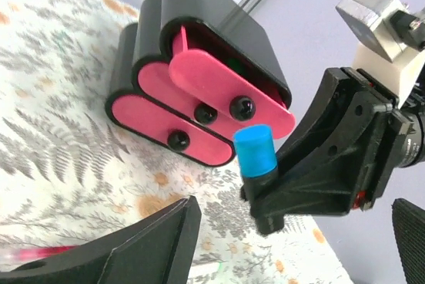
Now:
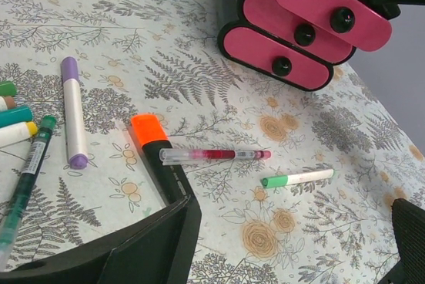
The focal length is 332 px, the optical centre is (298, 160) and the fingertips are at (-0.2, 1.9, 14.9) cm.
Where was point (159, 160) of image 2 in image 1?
out of view
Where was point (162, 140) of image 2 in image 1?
out of view
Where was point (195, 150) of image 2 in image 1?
[25, 250]
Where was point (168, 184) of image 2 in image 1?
out of view
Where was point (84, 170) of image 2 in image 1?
out of view
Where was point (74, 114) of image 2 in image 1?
out of view
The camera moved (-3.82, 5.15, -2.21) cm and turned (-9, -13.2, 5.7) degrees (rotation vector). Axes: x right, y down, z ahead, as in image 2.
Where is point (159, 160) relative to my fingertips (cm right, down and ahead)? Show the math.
Match in image 1: out of view, so can't triangulate
Depth by eye ≈ 29.5 cm
Right of the camera ≈ -12.5 cm
Down from the camera ≈ 0.1 cm
From the fingertips = (right, down, depth) - fingertips = (-12.5, 0.1, 29.5) - (-0.2, 1.9, 14.9) = (-12.3, -1.8, 14.6) cm
Between the fingers? no
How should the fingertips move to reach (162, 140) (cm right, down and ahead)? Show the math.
Match in image 1: out of view, so can't triangulate
Depth by eye ≈ 30.8 cm
Right of the camera ≈ -12.8 cm
Down from the camera ≈ -1.8 cm
From the fingertips = (right, down, depth) - fingertips = (-12.8, -1.8, 30.8) - (-0.2, 1.9, 14.9) = (-12.6, -3.7, 15.9) cm
Between the fingers? no
